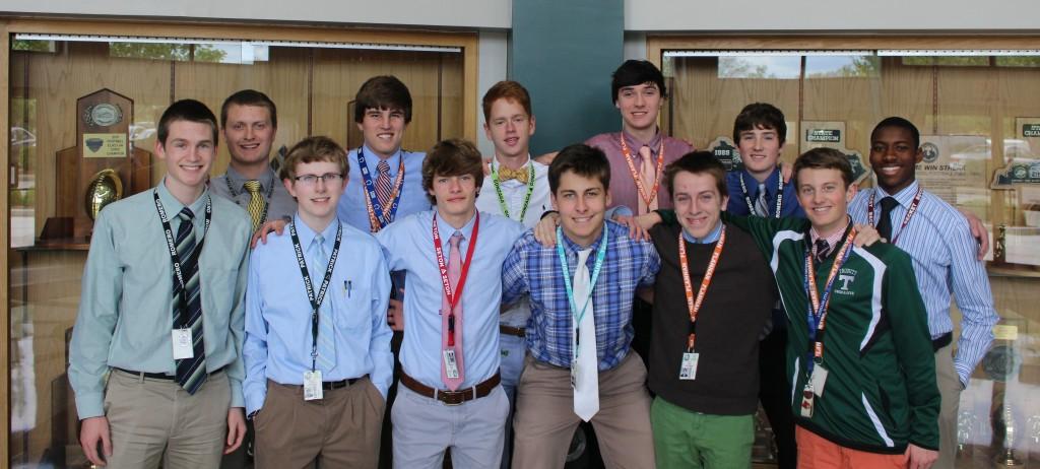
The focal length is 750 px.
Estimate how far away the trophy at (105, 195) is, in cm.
429.3
